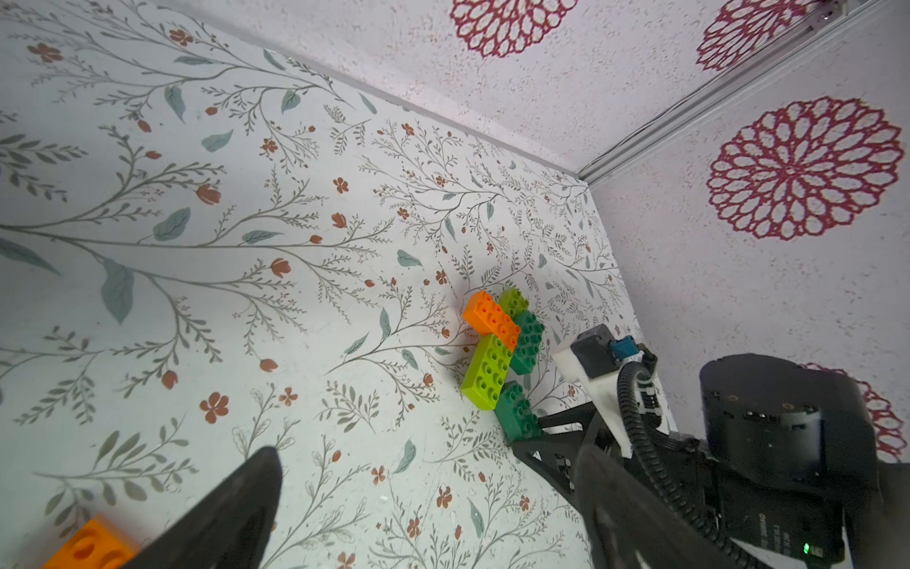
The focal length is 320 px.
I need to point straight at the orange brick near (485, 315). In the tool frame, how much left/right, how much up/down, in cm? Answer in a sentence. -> The alignment correction needed for the orange brick near (485, 315) in the end effector's frame is 5.5 cm to the right and 9.4 cm down.
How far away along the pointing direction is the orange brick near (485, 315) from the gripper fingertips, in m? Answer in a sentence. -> Along the gripper's pointing direction, the orange brick near (485, 315) lies ahead of the fingertips by 0.224 m.
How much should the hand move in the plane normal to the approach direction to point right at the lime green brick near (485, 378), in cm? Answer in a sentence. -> In the gripper's frame, pointing the fingers straight at the lime green brick near (485, 378) calls for a shift of 5.1 cm to the right and 13.2 cm down.
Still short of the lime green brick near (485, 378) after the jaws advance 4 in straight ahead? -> Yes.
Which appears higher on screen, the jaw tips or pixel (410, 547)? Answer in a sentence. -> In the picture, the jaw tips appear higher than pixel (410, 547).
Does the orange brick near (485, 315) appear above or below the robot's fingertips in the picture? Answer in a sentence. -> The orange brick near (485, 315) appears above the robot's fingertips in the picture.
